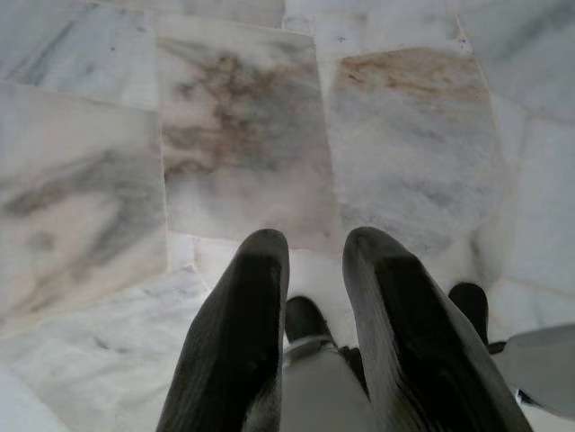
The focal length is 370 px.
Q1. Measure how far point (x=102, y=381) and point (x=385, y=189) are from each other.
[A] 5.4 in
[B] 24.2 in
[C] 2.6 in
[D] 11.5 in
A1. B

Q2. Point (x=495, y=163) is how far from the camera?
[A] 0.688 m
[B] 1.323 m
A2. A

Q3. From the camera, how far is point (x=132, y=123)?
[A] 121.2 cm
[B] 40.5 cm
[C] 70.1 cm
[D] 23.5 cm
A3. C

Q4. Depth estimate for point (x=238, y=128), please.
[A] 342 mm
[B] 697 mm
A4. B

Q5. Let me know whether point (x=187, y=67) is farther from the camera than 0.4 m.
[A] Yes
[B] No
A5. A

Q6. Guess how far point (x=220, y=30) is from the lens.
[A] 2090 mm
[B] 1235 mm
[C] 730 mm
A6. C

